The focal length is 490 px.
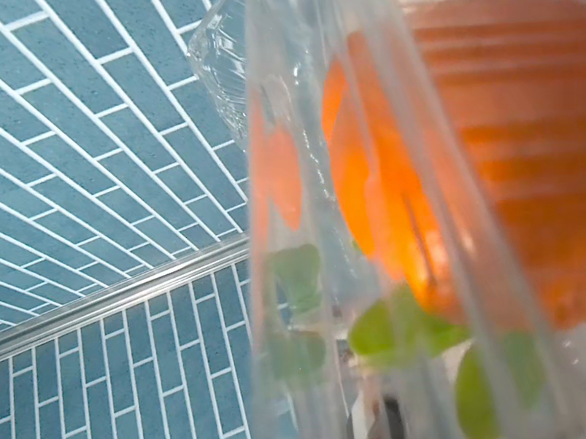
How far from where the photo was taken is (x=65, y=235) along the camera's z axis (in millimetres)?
756

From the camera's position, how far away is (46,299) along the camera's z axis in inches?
35.43

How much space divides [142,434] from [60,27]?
606 millimetres

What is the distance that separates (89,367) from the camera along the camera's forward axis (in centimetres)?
91.3

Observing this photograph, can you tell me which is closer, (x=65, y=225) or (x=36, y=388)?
(x=65, y=225)

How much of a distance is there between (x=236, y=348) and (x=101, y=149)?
38.4 centimetres

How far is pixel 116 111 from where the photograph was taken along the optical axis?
584 mm

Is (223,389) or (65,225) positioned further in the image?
(223,389)

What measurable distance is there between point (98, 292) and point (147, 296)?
81mm

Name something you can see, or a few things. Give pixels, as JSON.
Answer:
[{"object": "thin clear lid", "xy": [351, 185]}]

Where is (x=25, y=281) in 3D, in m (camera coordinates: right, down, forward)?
(-0.397, 0.088, 0.835)

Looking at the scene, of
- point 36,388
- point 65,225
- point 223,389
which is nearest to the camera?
point 65,225

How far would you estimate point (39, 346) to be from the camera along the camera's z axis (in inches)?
37.42

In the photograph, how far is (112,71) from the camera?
1.758ft

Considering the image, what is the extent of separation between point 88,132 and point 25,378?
0.532 meters

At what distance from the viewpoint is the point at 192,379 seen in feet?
2.809

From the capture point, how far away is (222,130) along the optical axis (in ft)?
2.166

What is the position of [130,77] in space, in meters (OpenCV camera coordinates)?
(-0.163, -0.139, 0.549)
